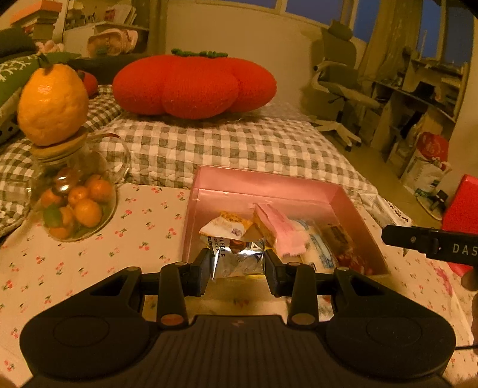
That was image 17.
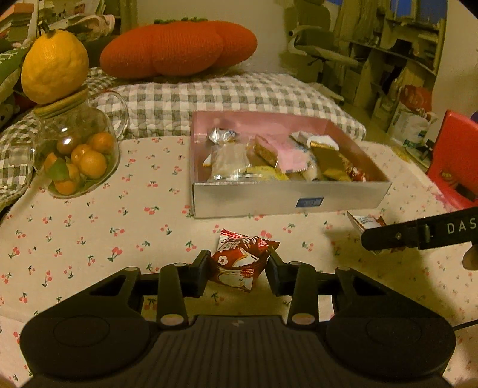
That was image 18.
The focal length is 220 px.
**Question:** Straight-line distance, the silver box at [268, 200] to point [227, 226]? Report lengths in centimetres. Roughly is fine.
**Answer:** 5 centimetres

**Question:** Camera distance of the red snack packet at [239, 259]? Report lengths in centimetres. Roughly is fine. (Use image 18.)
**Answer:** 13 centimetres

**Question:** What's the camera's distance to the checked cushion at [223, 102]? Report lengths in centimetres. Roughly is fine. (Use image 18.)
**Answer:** 37 centimetres

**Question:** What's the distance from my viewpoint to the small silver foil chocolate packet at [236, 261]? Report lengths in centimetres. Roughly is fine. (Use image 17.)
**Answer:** 14 centimetres

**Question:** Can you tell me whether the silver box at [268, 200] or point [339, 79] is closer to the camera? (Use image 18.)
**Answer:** The silver box at [268, 200]

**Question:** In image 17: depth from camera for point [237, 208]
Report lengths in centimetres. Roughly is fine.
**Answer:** 34 centimetres

